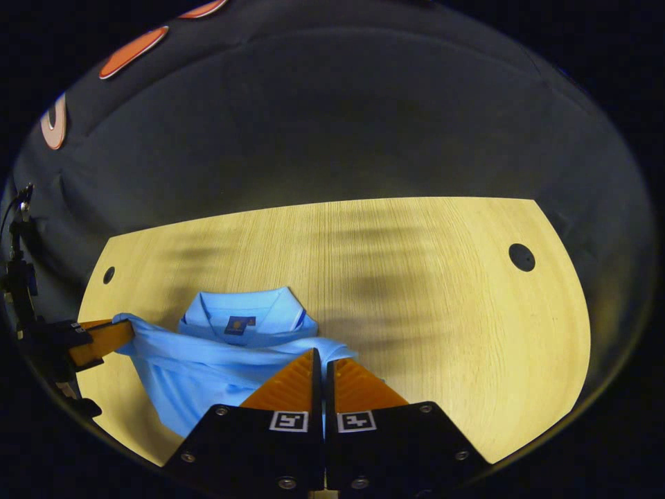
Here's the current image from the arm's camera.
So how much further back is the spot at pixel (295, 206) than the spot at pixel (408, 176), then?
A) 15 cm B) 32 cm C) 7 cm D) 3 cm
C

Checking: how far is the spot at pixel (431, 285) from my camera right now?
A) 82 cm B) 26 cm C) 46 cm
B

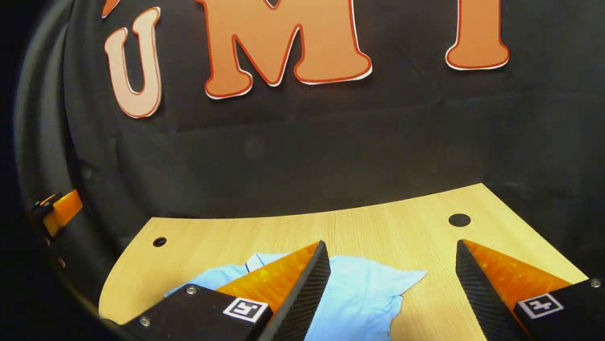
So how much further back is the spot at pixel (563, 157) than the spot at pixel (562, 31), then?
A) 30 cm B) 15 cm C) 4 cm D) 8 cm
B

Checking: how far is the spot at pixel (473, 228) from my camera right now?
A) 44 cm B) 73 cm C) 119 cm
A

